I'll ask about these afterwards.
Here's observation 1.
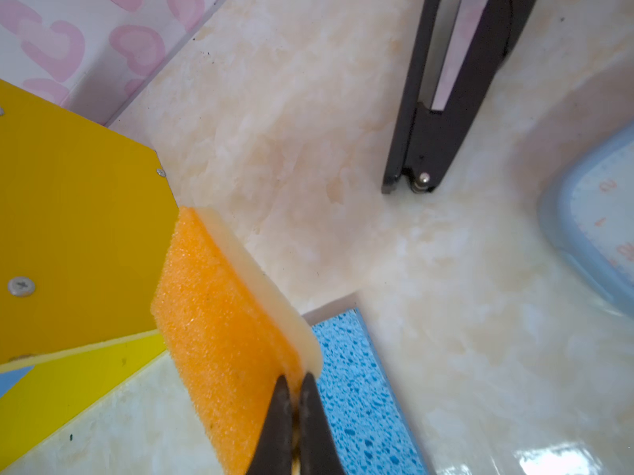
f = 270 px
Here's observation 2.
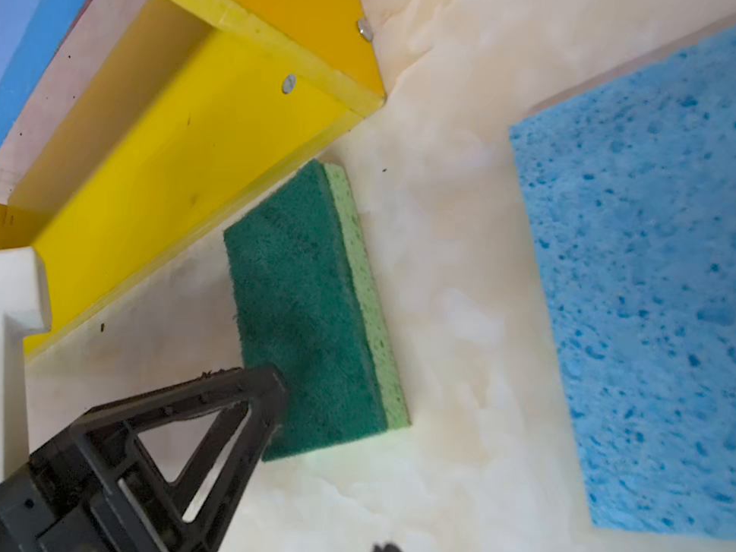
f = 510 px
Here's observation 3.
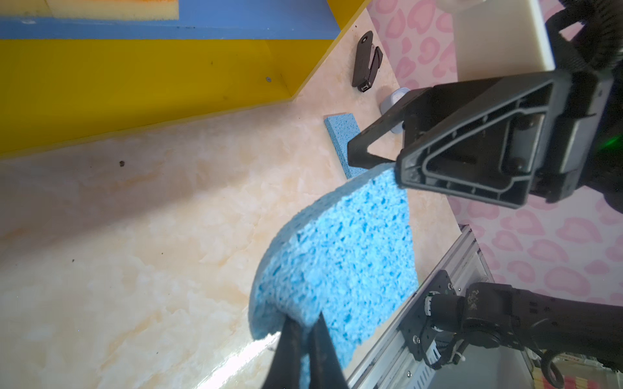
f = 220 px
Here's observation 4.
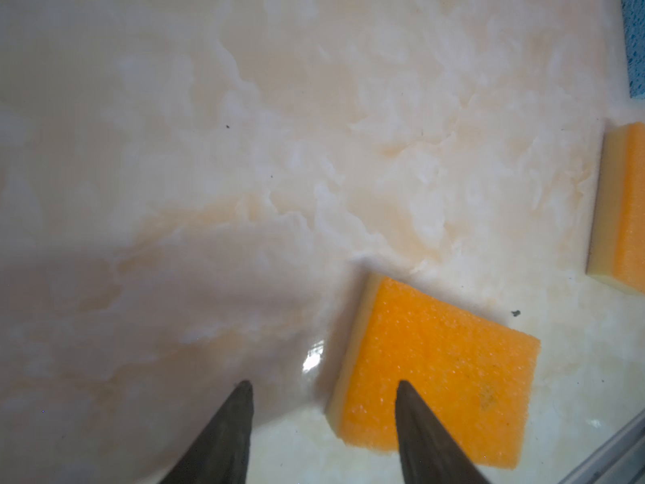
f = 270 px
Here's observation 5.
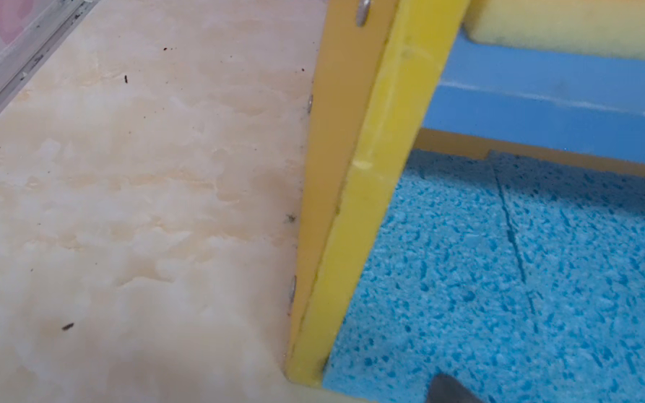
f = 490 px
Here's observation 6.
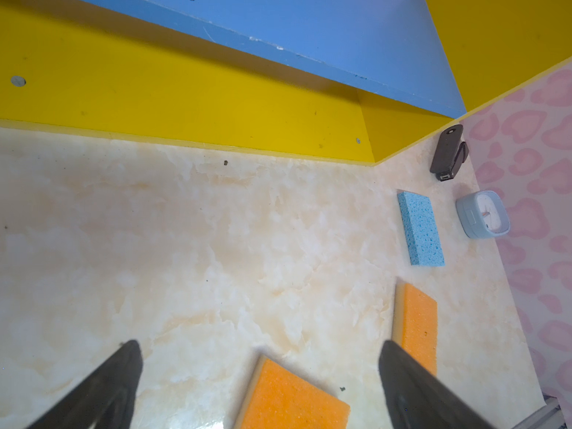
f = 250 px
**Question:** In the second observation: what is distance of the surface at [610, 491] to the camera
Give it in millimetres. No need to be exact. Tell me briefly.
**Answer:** 163 millimetres, roughly.

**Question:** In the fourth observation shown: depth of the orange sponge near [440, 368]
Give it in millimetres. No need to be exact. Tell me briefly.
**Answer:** Close to 131 millimetres.

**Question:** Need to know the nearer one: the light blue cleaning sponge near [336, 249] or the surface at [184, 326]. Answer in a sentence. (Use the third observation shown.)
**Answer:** The light blue cleaning sponge near [336, 249] is closest.

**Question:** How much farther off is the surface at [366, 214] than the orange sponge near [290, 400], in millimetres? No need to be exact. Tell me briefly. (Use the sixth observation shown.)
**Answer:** 167 millimetres behind.

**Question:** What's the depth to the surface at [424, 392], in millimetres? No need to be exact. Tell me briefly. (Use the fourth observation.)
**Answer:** 127 millimetres.

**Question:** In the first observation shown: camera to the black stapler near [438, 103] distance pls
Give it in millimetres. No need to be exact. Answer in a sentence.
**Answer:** It's about 171 millimetres away.

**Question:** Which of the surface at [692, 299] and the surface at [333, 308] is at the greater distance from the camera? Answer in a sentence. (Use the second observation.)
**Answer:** The surface at [333, 308] sits farther back.

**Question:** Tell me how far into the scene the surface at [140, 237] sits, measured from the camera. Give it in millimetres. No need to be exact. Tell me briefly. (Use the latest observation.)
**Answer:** About 222 millimetres from the camera.

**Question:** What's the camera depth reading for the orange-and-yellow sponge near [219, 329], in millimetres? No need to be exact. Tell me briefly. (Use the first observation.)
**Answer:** Estimated at 111 millimetres.

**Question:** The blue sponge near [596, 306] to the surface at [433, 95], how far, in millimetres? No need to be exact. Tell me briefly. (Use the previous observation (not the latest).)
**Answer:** 160 millimetres or so.

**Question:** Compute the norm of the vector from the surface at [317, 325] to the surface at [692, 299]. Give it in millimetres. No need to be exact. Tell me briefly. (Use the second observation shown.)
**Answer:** Approximately 121 millimetres.

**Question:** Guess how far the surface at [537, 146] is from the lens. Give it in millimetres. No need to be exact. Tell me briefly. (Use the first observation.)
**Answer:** Roughly 180 millimetres.

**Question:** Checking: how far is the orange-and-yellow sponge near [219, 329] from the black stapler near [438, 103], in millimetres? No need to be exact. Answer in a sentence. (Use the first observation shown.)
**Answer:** They're about 173 millimetres apart.

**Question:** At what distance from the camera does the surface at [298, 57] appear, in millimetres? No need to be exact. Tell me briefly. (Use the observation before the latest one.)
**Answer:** Around 359 millimetres.

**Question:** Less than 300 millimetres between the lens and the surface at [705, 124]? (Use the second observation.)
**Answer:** yes

